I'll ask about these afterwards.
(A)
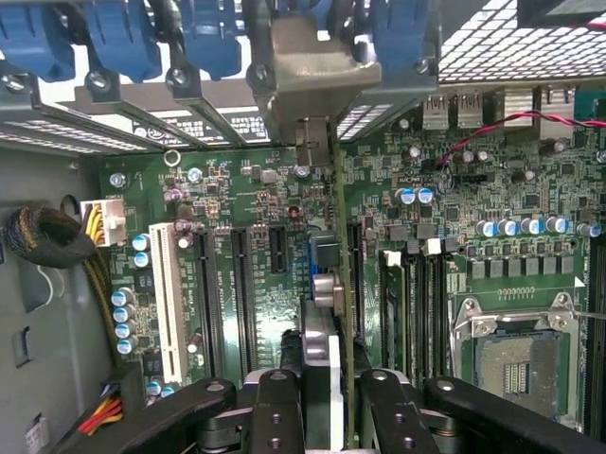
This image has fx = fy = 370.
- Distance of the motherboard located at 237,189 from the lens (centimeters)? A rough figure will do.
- I'd estimate 20 cm.
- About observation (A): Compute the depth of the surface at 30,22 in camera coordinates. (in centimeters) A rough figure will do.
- I'd estimate 8 cm.
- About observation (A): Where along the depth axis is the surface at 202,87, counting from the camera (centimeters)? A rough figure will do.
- That's 10 cm.
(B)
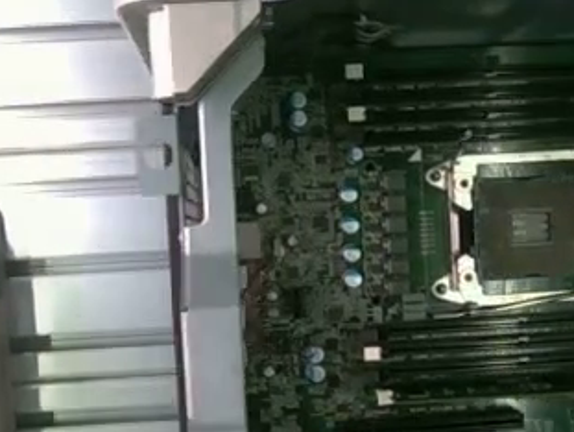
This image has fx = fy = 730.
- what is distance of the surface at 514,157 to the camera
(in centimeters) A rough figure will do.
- The depth is 37 cm.
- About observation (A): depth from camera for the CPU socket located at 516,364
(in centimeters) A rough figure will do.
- That's 22 cm.
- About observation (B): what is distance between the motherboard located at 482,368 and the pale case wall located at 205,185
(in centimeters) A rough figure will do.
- That's roughly 20 cm.
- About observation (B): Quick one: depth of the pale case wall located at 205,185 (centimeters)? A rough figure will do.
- The pale case wall located at 205,185 sits about 22 cm away.
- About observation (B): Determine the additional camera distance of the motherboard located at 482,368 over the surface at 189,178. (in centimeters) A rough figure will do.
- My estimate is 14 cm.
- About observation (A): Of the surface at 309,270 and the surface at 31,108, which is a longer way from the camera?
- The surface at 309,270 is farther.
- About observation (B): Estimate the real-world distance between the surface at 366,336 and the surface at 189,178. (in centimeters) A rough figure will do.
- Roughly 16 cm.
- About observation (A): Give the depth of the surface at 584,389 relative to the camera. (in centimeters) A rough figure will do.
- The camera is 22 cm from the surface at 584,389.
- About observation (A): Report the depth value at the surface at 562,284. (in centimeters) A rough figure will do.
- It's roughly 22 cm from the lens.
